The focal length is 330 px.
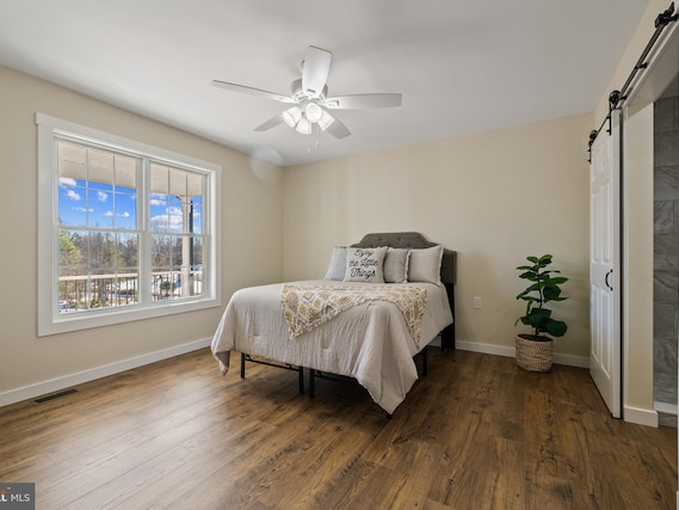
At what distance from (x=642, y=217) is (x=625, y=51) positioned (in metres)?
1.11

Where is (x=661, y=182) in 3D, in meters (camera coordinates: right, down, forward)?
(2.46, -0.56, 2.56)

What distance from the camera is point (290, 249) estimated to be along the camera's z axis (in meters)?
4.98

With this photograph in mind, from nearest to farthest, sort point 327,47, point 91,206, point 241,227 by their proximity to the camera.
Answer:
point 327,47 < point 91,206 < point 241,227

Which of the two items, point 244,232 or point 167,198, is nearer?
point 167,198

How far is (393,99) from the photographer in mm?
2119

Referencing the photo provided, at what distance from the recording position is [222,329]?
104 inches

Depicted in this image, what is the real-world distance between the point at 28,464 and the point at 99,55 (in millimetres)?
2453

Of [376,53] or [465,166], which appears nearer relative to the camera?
[376,53]

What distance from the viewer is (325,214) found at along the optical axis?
184 inches

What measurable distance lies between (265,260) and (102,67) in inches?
112

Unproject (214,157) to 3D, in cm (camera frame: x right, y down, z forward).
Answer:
(-150, -117, 391)

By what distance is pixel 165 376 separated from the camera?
2.86m

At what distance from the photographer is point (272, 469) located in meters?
1.63

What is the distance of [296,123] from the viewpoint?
2434mm

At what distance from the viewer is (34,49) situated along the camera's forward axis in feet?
6.92

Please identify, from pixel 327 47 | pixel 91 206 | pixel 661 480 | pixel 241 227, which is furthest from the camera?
pixel 241 227

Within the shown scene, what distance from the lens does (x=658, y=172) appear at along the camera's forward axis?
258cm

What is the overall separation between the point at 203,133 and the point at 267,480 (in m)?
3.38

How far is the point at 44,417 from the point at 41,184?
66.1 inches

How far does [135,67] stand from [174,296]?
89.4 inches

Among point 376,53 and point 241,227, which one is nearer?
point 376,53

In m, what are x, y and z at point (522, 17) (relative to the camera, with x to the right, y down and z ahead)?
(1.02, -1.33, 1.87)
